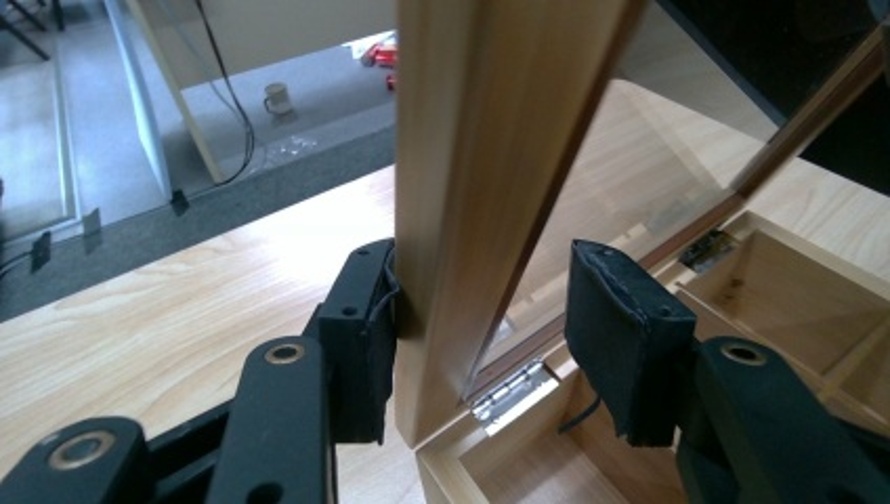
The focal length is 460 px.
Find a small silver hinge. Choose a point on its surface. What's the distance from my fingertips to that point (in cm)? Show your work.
Where the fingertips would meet: pixel (483, 282), depth ≈ 11.4 cm
Small silver hinge: pixel (509, 387), depth ≈ 19.1 cm
Ahead = object depth - fingertip depth = 19.1 - 11.4 = 7.7 cm
Right of the fingertips ≈ 1.7 cm
Down from the fingertips ≈ 4.9 cm
Distance = √(ahead² + right² + down²) = √(7.7² + 1.7² + 4.9²) = 9.3 cm
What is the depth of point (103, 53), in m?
2.37
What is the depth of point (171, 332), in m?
0.31
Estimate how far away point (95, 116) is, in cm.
189.6
